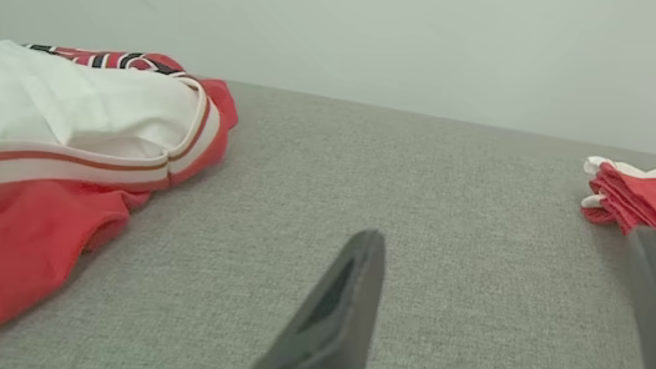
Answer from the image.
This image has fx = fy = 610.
The nearer to the camera, of the spot at pixel x=428, y=254 and the spot at pixel x=432, y=14, is the spot at pixel x=428, y=254.
The distance from the spot at pixel x=282, y=180 to the spot at pixel x=614, y=96 is 40 cm.
The z-distance from the camera to the spot at pixel x=499, y=147 is 42 cm.
The spot at pixel x=469, y=4 lies at roughly 59 cm from the camera.
